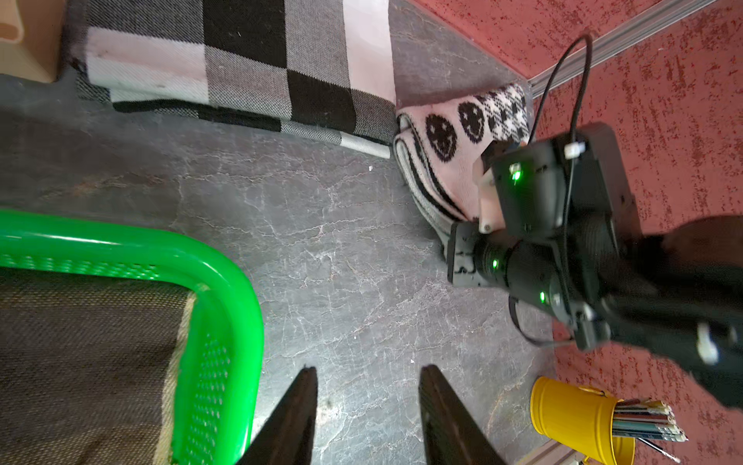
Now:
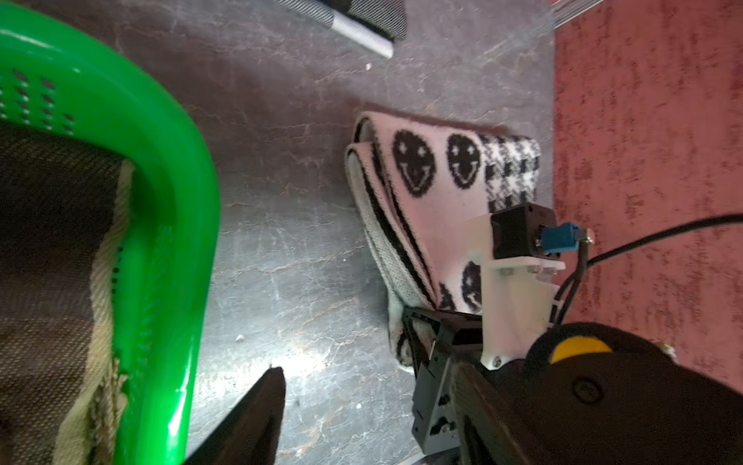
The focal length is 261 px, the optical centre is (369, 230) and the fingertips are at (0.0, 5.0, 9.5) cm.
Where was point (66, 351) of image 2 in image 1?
[141, 452]
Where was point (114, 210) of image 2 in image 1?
[178, 331]
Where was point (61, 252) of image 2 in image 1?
[143, 372]
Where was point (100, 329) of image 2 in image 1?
[165, 431]
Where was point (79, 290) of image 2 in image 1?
[154, 402]
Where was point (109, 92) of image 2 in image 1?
[192, 267]
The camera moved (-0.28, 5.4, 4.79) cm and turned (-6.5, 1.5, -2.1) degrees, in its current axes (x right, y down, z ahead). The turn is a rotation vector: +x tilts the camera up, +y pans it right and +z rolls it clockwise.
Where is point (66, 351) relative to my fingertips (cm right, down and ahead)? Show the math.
In image 1: (141, 452)
Lens distortion: small
Without the rotation = (141, 452) rotated by (6.5, -1.5, 2.1) degrees = (141, 402)
Disparity in x = 141 - 66 = 75 px
Pixels from centre = 141 - 369 = -228 px
Depth = (focal length * move right - pixels from centre * move ahead) / disparity = (261 * (-0.28) - (-228) * 4.79) / 75 = (-73.08 - (-1092.12)) / 75 = 1019.04 / 75 = 13.6 cm
Right of the camera ≈ -15.9 cm
Down from the camera ≈ 5.9 cm
Offset = (right, down, depth) - fingertips = (-15.9, 5.9, 13.6) - (0.0, 5.0, 9.5) = (-15.9, 0.9, 4.1) cm
Between the fingers? no
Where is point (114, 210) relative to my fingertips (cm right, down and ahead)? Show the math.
In image 1: (178, 331)
Lens distortion: small, but non-square pixels can throw off triangulation
Estimated depth ≈ 15.0 cm
Right of the camera = (x - centre x) * depth / focal length = (114 - 369) * 15.0 / 261 = -14.7 cm
Down from the camera = (y - centre y) * depth / focal length = (210 - 230) * 15.0 / 261 = -1.1 cm
Offset = (right, down, depth) - fingertips = (-14.7, -1.1, 15.0) - (0.0, 5.0, 9.5) = (-14.7, -6.1, 5.5) cm
Between the fingers? no
